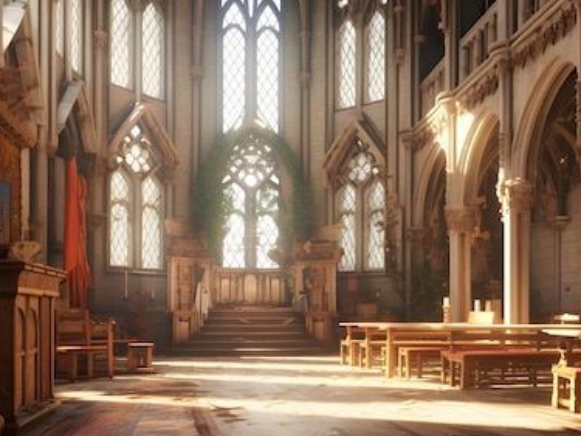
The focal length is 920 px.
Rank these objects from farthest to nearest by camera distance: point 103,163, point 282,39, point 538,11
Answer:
point 282,39 → point 103,163 → point 538,11

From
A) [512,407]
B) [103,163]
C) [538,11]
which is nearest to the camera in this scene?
[512,407]

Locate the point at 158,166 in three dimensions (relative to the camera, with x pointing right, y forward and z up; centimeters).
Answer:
(-340, 2430, 133)

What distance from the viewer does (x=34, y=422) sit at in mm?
7947

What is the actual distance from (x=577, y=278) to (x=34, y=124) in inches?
483

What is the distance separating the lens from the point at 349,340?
16.9 meters

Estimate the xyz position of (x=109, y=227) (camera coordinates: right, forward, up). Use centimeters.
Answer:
(-435, 2263, -23)

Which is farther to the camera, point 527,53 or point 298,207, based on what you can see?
point 298,207

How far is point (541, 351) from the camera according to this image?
36.8ft

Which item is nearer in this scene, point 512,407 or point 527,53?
point 512,407

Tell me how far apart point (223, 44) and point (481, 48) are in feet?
33.3

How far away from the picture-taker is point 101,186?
22127 millimetres

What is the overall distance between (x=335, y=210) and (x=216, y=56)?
17.8 ft

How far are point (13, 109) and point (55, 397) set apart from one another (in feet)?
15.1

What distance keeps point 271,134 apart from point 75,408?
16902 mm

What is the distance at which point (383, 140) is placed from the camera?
24426 mm

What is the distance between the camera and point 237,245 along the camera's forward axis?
998 inches

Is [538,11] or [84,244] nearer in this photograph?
[538,11]

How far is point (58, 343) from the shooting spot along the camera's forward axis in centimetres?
1427

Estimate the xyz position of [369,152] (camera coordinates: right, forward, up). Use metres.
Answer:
(2.13, 24.77, 1.75)

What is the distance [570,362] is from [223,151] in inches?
663

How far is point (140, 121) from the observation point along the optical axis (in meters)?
23.8

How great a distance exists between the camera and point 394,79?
23.9 metres
